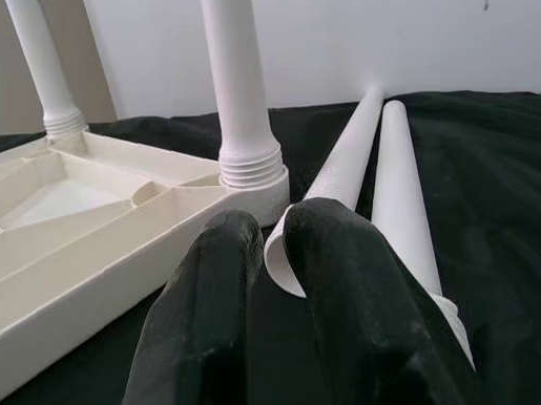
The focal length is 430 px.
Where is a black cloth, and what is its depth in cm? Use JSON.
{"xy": [494, 151], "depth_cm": 37.1}
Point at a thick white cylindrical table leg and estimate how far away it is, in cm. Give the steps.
Pixel: (62, 119)
Opposite edges: (18, 35), (46, 26)
Apparent size = sqrt((46 - 18)^2 + (35 - 26)^2) = 29 px
Actual size: about 3.2 cm
Distance = focal length * actual size / apparent size = 430 * 3.2 / 29 = 47.4 cm
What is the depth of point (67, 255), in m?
0.250
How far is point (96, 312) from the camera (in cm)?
21.6
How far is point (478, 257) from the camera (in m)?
0.250
